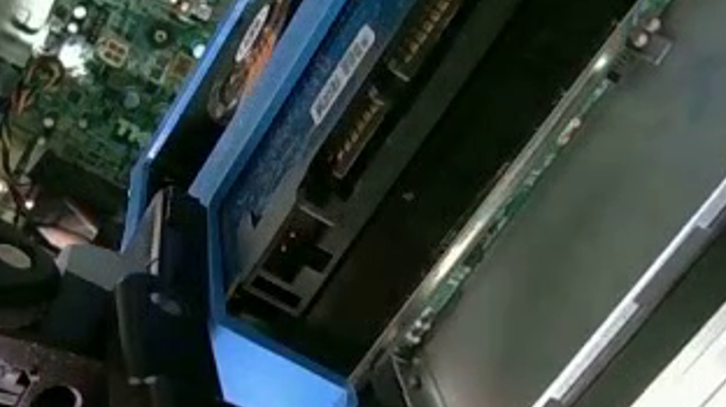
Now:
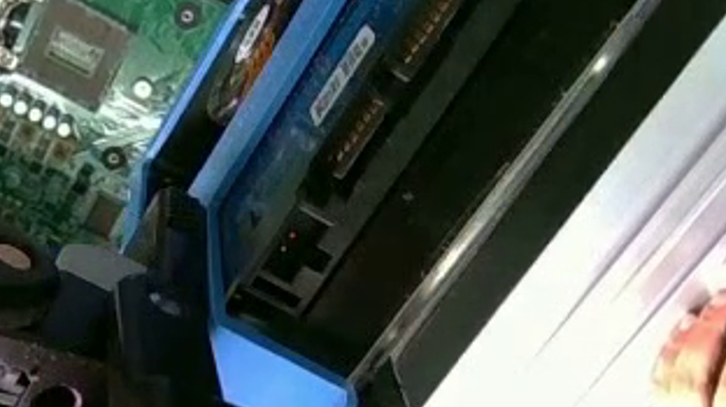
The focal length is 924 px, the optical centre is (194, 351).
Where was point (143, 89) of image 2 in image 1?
hidden
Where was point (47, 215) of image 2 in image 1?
hidden
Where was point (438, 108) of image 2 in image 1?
moved
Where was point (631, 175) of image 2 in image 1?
out of view
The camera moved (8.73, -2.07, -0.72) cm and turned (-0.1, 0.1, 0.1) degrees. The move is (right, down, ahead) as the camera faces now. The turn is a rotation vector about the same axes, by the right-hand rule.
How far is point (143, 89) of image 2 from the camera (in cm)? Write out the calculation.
Same point in image 1: hidden, so can't triangulate
Estimated depth ~ 42.3 cm
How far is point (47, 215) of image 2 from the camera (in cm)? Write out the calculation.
Same point in image 1: hidden, so can't triangulate
Estimated depth ~ 45.6 cm
